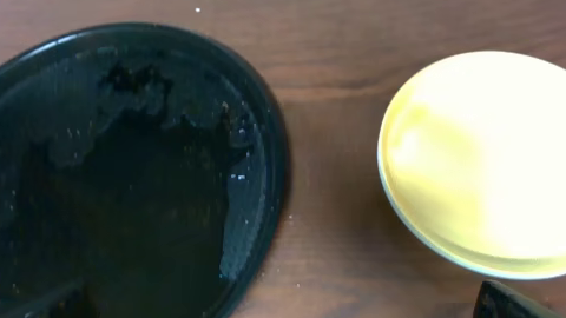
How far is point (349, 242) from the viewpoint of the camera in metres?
0.30

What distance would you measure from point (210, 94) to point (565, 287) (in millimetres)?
331

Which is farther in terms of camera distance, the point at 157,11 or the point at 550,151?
the point at 157,11

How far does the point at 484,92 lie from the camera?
1.113 ft

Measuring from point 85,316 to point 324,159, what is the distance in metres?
0.26

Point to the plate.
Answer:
(143, 234)

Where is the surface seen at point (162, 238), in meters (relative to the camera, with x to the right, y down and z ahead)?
(-0.101, 0.067, 0.317)

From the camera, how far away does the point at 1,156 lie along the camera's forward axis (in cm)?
37.4

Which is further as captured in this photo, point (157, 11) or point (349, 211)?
point (157, 11)

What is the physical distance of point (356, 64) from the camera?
375 mm

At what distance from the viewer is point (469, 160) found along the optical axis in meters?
0.32

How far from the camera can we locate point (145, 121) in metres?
0.37

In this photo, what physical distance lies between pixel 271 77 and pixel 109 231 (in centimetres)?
20.6

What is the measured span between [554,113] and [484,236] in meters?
0.12

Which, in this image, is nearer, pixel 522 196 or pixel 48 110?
pixel 522 196

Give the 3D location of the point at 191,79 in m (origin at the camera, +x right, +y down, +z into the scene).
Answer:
(-0.091, -0.079, 0.385)

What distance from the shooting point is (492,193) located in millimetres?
304

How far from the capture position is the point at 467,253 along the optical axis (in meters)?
0.28
